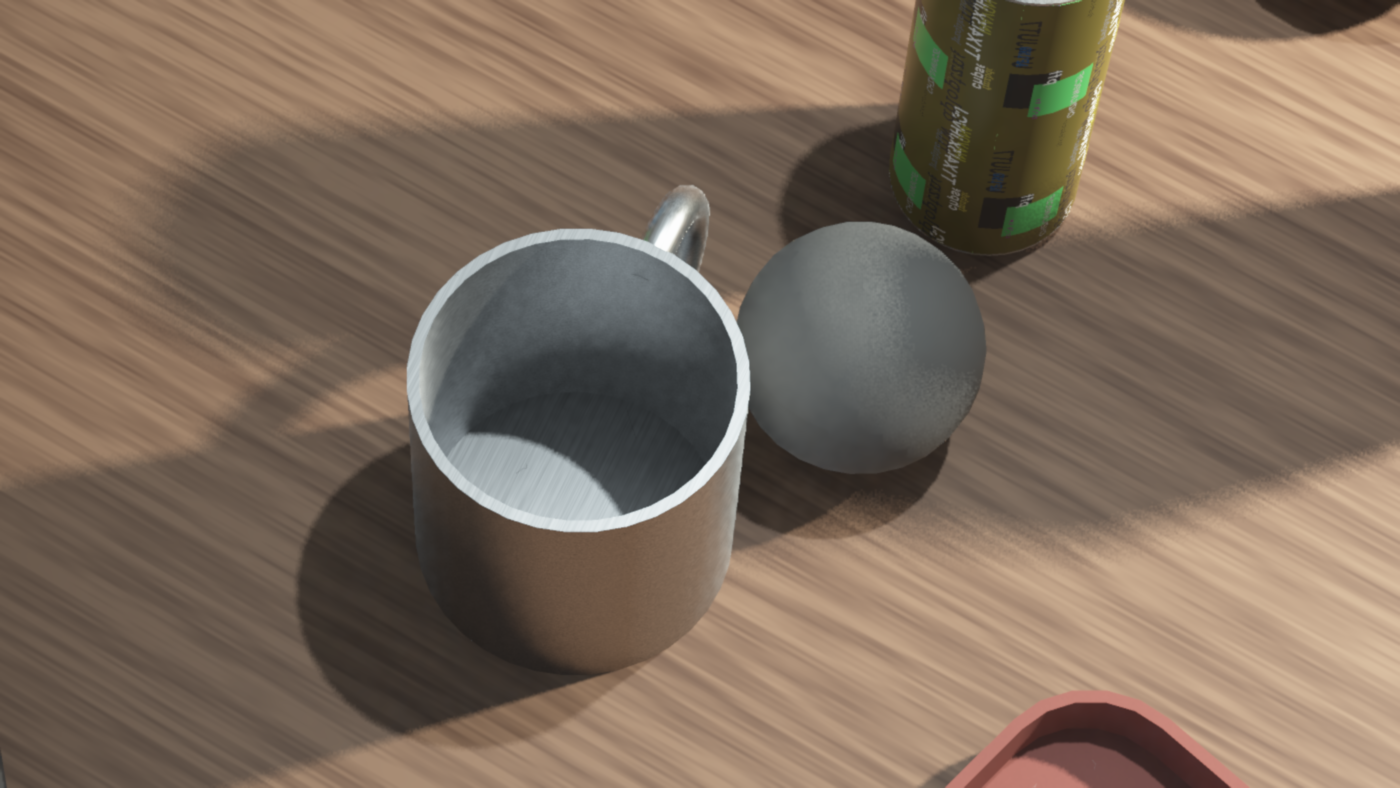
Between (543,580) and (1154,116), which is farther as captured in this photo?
(1154,116)

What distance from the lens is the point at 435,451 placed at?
0.94m

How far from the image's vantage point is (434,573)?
3.285ft

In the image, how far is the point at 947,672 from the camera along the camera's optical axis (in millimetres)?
1013

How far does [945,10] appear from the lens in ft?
3.21

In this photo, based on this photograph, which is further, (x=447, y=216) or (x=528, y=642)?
(x=447, y=216)

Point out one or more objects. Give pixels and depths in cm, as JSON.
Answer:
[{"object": "ball", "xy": [861, 347], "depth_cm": 98.6}]

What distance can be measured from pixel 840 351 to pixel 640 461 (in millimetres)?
76

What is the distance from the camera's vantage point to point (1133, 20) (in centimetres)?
111.1

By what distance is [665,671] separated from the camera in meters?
1.01

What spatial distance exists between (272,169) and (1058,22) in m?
0.24

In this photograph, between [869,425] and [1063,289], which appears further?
[1063,289]

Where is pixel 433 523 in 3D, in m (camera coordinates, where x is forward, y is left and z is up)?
(0.973, 0.067, -0.033)

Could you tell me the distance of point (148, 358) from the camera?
1047 mm

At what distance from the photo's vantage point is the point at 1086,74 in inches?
39.22

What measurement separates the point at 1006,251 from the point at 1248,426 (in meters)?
0.08

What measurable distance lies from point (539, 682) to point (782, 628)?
0.07 m

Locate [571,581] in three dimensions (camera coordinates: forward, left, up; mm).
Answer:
(957, 32, -47)
